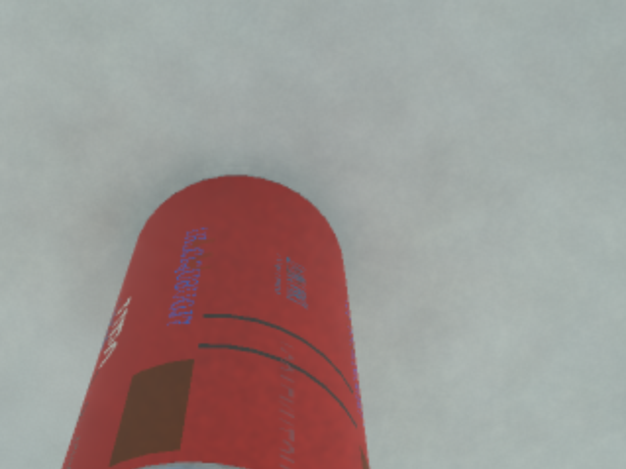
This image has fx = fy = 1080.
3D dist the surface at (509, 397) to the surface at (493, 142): 6.9 cm
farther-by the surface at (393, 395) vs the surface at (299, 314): 9.0 cm
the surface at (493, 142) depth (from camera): 26.6 cm
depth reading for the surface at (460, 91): 26.1 cm
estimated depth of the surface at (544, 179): 27.0 cm
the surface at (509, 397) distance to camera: 29.1 cm
